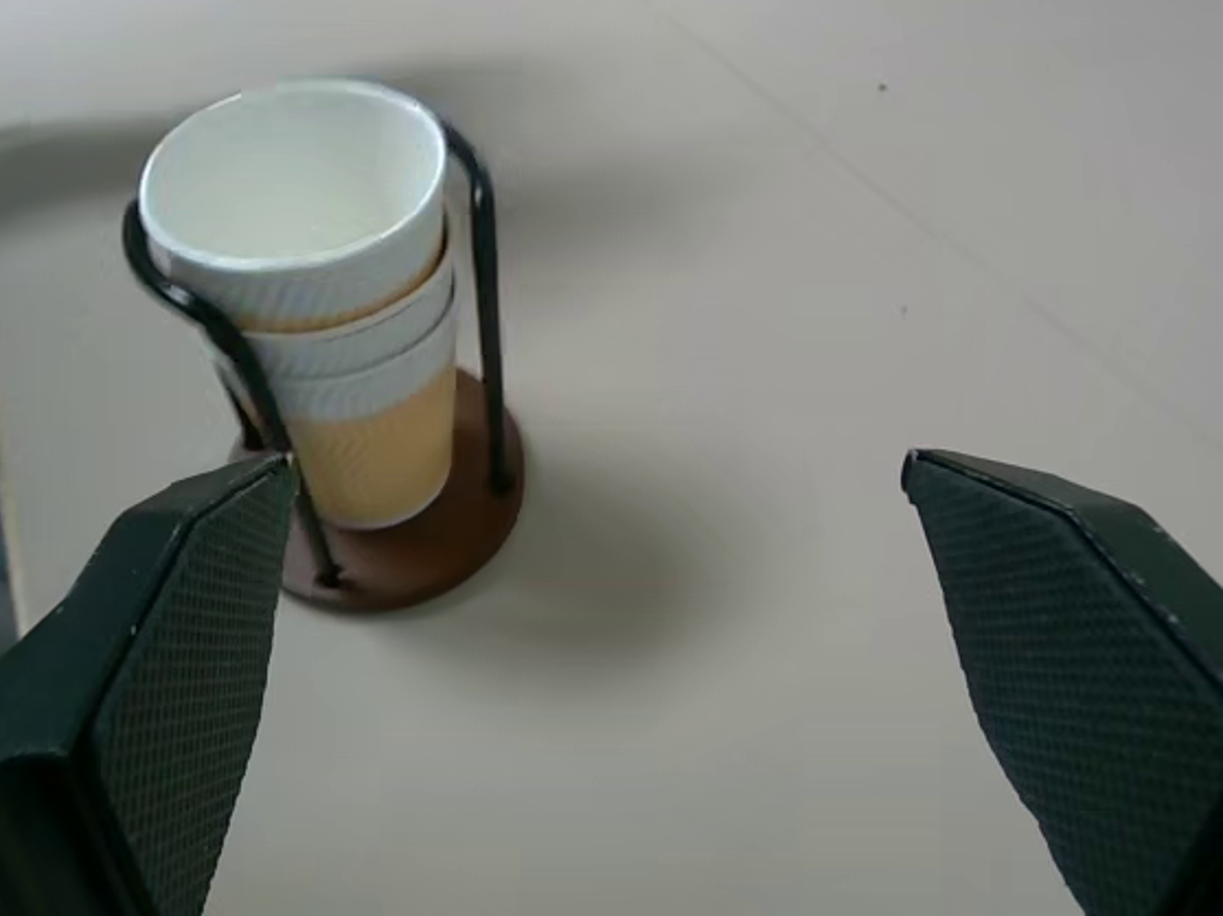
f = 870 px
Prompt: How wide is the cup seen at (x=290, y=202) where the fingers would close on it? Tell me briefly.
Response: About 6.7cm, judging by the image.

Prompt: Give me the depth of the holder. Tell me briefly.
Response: 27.6cm or so.

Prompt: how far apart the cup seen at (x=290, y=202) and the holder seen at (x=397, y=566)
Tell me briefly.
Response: Approximately 12.1cm.

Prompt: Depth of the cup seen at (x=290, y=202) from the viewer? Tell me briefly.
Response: Depth: 21.5cm.

